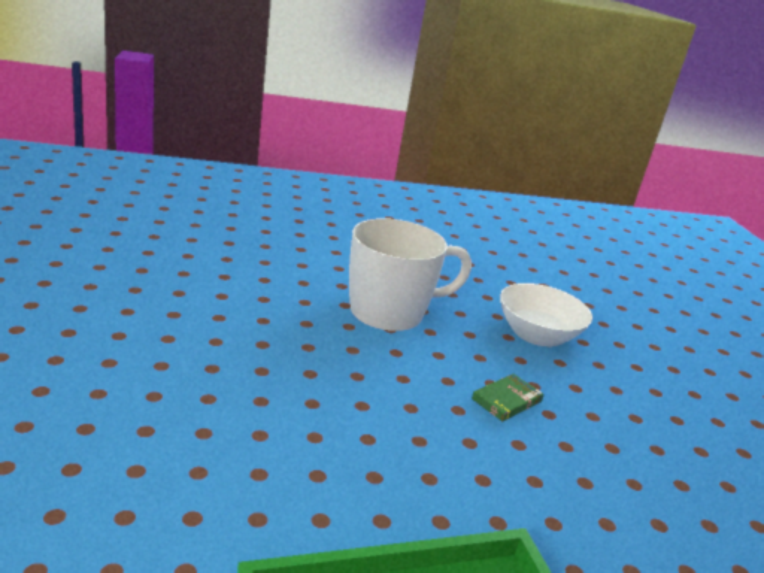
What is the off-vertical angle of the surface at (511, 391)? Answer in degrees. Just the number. 90
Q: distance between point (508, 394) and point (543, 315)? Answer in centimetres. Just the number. 16.7
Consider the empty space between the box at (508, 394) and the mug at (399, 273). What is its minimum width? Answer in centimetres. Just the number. 10.6
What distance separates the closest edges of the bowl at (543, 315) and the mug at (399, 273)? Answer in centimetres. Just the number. 3.7
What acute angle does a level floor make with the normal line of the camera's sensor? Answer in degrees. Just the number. 27
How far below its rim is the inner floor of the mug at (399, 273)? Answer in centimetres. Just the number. 7.8
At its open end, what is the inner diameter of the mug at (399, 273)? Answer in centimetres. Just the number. 8.9
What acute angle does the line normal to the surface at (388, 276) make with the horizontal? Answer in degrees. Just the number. 3
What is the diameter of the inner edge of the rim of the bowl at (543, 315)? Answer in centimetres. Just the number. 9.0
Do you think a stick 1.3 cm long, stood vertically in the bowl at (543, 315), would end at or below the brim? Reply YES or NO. YES
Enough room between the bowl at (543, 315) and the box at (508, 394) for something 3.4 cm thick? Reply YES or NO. YES
